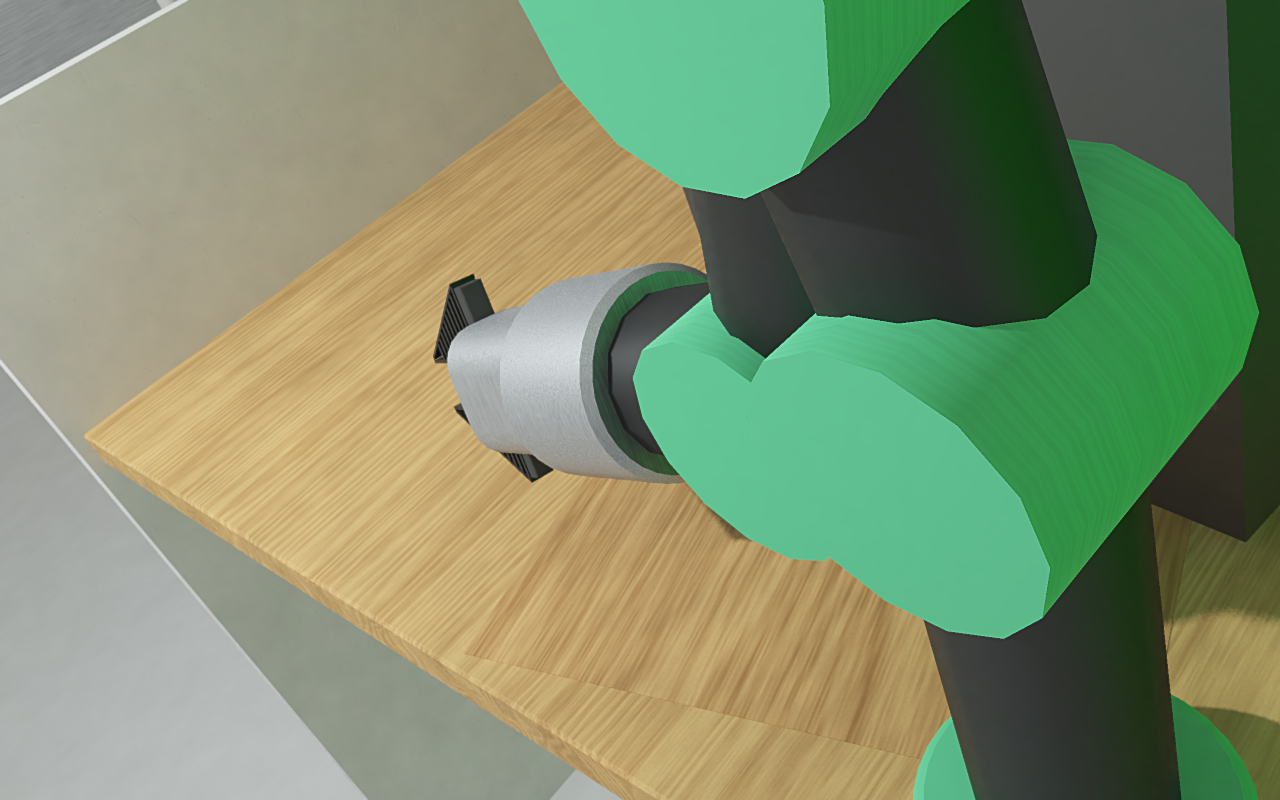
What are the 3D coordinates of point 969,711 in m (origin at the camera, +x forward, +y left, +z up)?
(0.290, -0.085, -0.080)

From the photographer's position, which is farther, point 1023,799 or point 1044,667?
point 1023,799

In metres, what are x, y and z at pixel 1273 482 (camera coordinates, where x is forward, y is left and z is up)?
(0.426, -0.239, -0.031)

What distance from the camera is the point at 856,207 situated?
7.96 inches

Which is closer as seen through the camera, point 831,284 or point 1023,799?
point 831,284

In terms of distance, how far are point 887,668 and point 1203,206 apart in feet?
0.83

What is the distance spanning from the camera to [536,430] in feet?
1.29

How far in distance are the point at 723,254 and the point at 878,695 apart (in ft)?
0.79

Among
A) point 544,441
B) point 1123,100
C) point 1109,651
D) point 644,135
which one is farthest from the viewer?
point 544,441

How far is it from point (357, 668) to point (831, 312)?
3.050ft

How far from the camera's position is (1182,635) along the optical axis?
408 millimetres

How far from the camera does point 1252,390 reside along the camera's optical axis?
391 mm

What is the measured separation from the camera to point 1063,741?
0.909 feet

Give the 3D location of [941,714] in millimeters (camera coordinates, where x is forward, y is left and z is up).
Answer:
(415, -111, -116)

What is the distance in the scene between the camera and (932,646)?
0.961 feet

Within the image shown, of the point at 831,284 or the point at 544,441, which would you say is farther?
the point at 544,441

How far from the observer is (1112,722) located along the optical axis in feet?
0.90

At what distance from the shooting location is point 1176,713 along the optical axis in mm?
347

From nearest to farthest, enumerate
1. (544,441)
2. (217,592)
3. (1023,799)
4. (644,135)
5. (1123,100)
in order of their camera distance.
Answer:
(644,135), (1023,799), (1123,100), (544,441), (217,592)

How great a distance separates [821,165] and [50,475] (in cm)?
248.9

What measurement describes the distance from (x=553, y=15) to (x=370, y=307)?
66.4 cm

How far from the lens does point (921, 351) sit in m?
0.21

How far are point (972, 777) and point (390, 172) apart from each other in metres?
0.79
